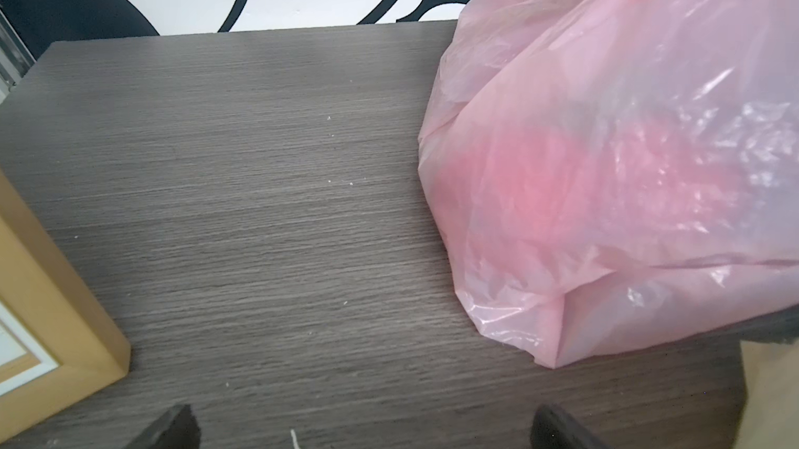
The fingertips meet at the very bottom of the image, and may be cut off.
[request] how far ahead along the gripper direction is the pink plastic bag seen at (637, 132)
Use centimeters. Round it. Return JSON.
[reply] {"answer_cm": 5}
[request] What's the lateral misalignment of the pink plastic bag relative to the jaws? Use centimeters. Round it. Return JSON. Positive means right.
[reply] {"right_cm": 9}
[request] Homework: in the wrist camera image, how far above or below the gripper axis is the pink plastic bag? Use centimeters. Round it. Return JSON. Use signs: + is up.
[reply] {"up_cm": 6}
